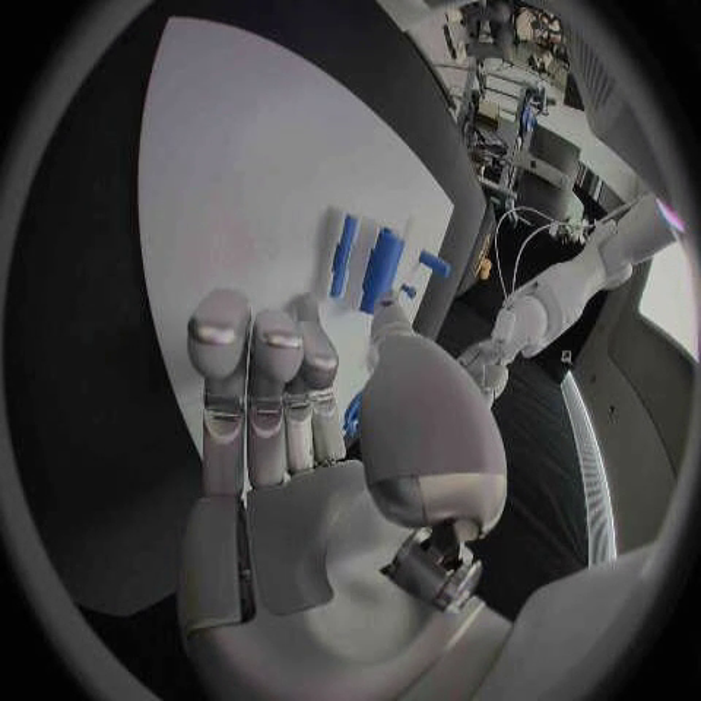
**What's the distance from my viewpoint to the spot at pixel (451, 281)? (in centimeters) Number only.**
50.5

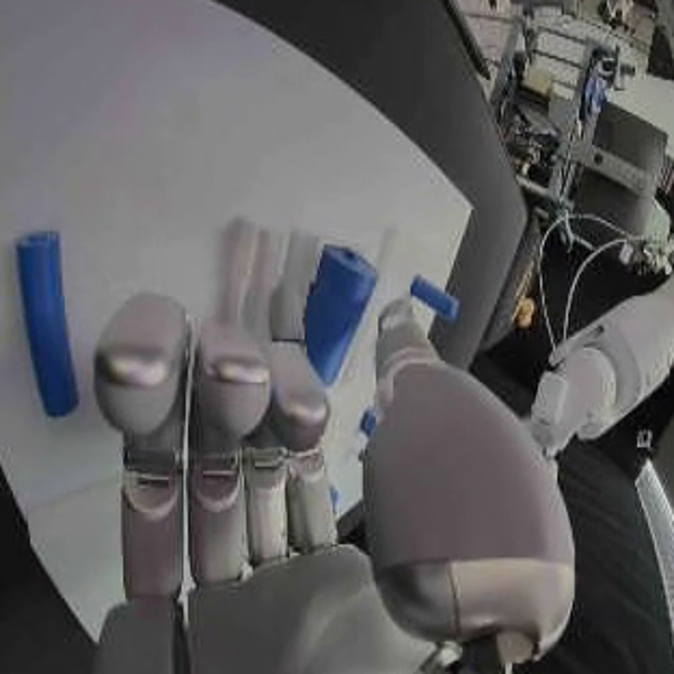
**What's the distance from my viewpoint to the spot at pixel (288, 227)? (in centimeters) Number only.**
14.2

